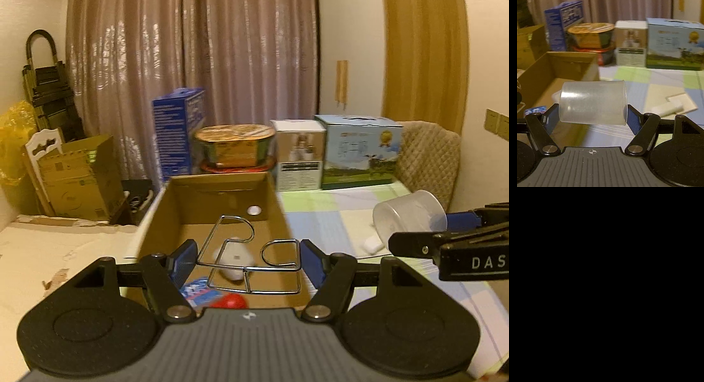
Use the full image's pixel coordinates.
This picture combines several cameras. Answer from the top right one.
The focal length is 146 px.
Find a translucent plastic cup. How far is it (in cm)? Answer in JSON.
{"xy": [593, 103], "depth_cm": 12.9}
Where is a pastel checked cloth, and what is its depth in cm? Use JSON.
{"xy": [661, 85], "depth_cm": 51.0}
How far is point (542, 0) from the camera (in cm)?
167.3
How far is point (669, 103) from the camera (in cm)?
40.4
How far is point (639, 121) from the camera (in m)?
0.10
